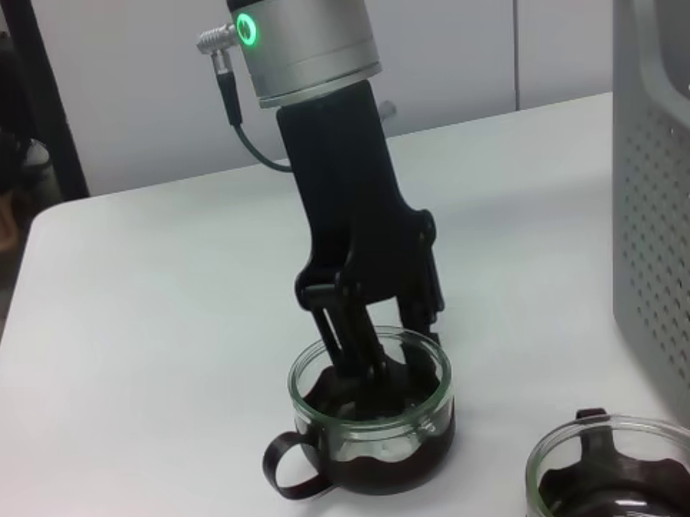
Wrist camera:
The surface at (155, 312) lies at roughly 54.7 cm from the camera.
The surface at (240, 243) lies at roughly 61.1 cm from the camera.
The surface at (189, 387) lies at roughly 47.5 cm from the camera.
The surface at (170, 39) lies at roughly 69.6 cm from the camera.
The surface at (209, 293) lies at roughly 55.7 cm from the camera.
